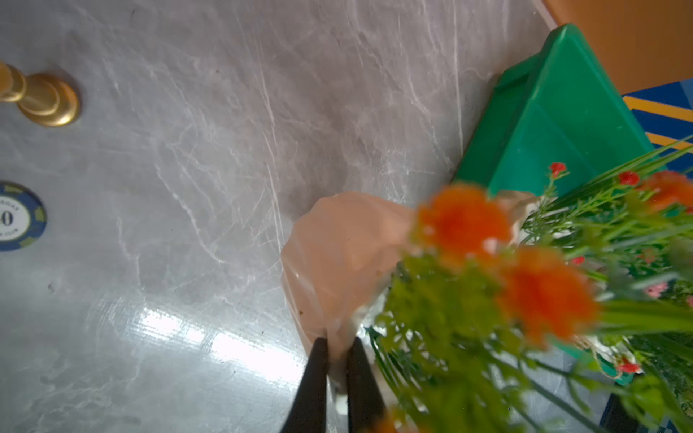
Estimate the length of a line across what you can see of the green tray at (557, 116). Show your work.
Real size ≈ 17.8 cm
Edge pixels: (459, 181), (612, 84)
Size in the image = sqrt((612 - 459)^2 + (181 - 84)^2) = 181 px
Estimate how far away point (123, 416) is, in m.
0.189
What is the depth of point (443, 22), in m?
0.244
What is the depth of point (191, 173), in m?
0.186
